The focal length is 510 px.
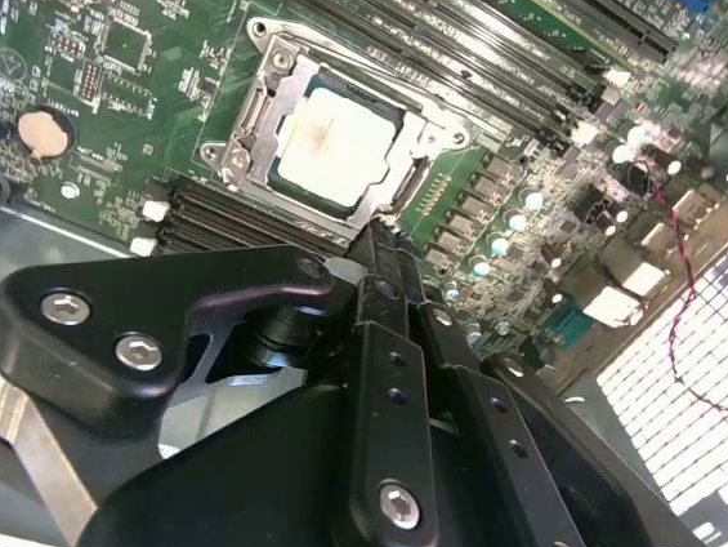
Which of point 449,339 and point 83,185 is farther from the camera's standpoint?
point 83,185

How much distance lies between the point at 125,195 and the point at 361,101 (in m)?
0.117

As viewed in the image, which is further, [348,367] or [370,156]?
[370,156]

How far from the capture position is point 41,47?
19.8cm

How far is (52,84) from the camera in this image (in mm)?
206

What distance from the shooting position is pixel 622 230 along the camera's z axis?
0.833 feet

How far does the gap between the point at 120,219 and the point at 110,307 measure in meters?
0.187

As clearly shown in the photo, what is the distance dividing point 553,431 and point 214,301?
0.070 meters

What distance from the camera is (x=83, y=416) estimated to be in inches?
2.57

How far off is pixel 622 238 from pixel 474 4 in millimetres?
132

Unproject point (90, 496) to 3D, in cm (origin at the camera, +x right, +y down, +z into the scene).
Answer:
(-3.2, 2.6, 5.9)

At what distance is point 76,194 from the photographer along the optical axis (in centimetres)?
23.1

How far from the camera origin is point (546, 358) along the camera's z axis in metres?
0.274

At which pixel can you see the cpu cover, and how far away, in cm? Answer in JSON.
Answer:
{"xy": [275, 97], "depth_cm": 20.7}

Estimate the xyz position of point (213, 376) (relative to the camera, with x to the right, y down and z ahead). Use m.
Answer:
(-0.029, 0.020, 0.098)

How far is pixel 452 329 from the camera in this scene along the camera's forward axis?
4.87 inches

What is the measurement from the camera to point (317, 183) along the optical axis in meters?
0.225

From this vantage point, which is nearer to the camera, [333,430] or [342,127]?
[333,430]
